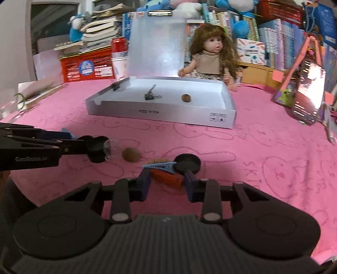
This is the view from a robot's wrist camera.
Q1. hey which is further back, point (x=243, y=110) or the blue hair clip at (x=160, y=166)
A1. point (x=243, y=110)

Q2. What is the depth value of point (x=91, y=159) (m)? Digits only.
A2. 0.19

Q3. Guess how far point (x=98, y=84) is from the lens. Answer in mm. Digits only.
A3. 562

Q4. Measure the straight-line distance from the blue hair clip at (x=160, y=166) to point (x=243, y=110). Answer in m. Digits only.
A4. 0.26

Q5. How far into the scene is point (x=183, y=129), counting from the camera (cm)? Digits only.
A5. 26

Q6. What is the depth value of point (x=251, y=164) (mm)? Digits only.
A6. 185

